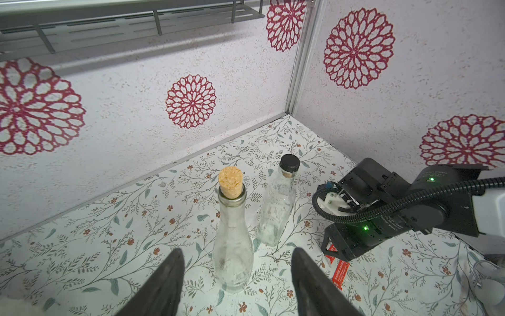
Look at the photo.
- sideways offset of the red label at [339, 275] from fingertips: right: 22 cm
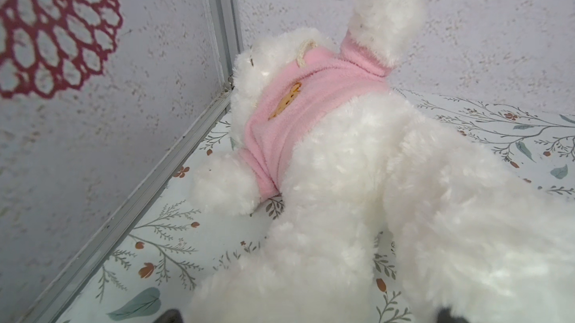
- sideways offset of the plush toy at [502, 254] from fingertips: right: 6 cm
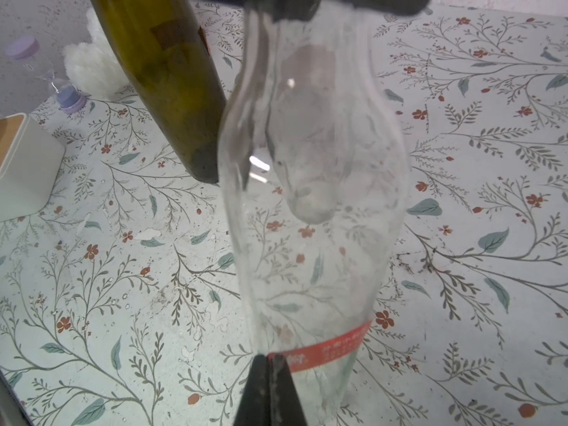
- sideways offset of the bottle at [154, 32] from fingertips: left: 9 cm
